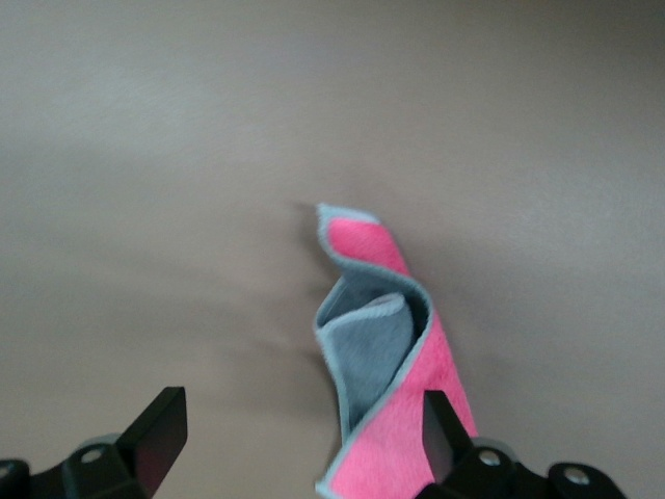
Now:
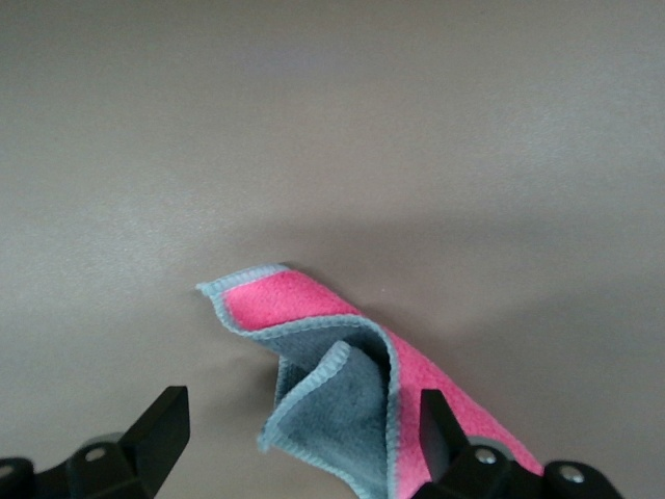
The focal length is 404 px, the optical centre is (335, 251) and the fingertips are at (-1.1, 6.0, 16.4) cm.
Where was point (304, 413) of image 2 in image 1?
[352, 332]
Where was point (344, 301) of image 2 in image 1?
[407, 267]
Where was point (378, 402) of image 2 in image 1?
[405, 347]
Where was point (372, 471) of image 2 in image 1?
[371, 390]
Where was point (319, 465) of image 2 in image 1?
[333, 371]
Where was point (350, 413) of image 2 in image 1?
[385, 345]
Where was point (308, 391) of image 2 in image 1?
[366, 317]
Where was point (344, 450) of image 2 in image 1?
[364, 367]
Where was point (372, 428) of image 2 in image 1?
[393, 361]
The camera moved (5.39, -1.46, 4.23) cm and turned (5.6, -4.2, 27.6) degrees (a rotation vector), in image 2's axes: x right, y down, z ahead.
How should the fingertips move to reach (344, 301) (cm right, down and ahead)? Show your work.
In image 1: (407, 267)
Lens distortion: small
Corrected for the turn = (407, 267) rotated by (-5.6, 4.2, -27.6) degrees = (446, 263)
Shift in x = 446 − 344 = 102 px
Pixels from centre = 446 − 335 = 111 px
Depth = (focal length × move right − pixels from centre × move ahead) ÷ shift = (404 × 5.39 − 111 × 4.23) ÷ 102 = (2177.56 − 469.53) ÷ 102 = 1708.03 ÷ 102 = 16.7 cm
Right of the camera = (x − centre x) × depth ÷ focal length = (344 − 335) × 16.7 ÷ 404 = 0.4 cm
Down from the camera = (y − centre y) × depth ÷ focal length = (301 − 251) × 16.7 ÷ 404 = 2.1 cm
From the fingertips = (right, down, depth) − fingertips = (0.4, 2.1, 16.7) − (-1.1, 6.0, 16.4) = (1.5, -3.9, 0.3) cm
Between the fingers? no
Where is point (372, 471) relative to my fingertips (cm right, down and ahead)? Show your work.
In image 1: (371, 390)
Lens distortion: small
Corrected for the turn = (371, 390) rotated by (-5.6, 4.2, -27.6) degrees = (475, 395)
Shift in x = 475 − 372 = 103 px
Pixels from centre = 475 − 335 = 140 px
Depth = (focal length × move right − pixels from centre × move ahead) ÷ shift = (404 × 5.39 − 140 × 4.23) ÷ 103 = (2177.56 − 592.2) ÷ 103 = 1585.36 ÷ 103 = 15.4 cm
Right of the camera = (x − centre x) × depth ÷ focal length = (372 − 335) × 15.4 ÷ 404 = 1.4 cm
Down from the camera = (y − centre y) × depth ÷ focal length = (471 − 251) × 15.4 ÷ 404 = 8.4 cm
From the fingertips = (right, down, depth) − fingertips = (1.4, 8.4, 15.4) − (-1.1, 6.0, 16.4) = (2.5, 2.4, -1.0) cm
Between the fingers? no
